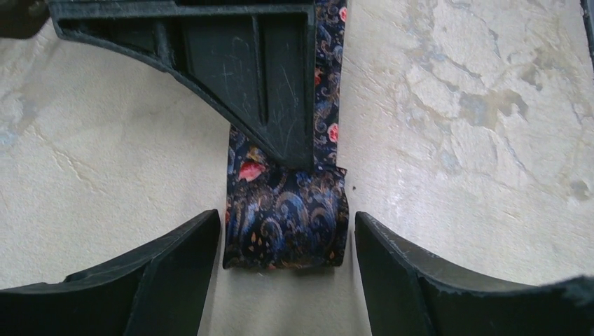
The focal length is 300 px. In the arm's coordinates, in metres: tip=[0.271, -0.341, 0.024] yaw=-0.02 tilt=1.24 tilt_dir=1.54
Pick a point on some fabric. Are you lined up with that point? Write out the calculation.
Fabric: pixel (287, 206)
Where the gripper would land, going straight down: (285, 219)
Gap right in the picture ≈ 0.001 m
Gap up in the picture ≈ 0.001 m
Picture right, in the arm's axes = (cos(yaw), sin(yaw)) = (cos(-0.02), sin(-0.02)) = (1.000, -0.020)
Picture up, in the arm's axes = (-sin(yaw), cos(yaw)) = (0.020, 1.000)
Move = gap right × picture right + gap up × picture up = 0.001 × (1.000, -0.020) + 0.001 × (0.020, 1.000) = (0.001, 0.001) m
Target = tip + move = (0.271, -0.341) + (0.001, 0.001) = (0.272, -0.340) m
Length of the move = √(0.001² + 0.001²) = 0.001 m
Lined up (within 0.02 m)? 0.001 < 0.02, so yes
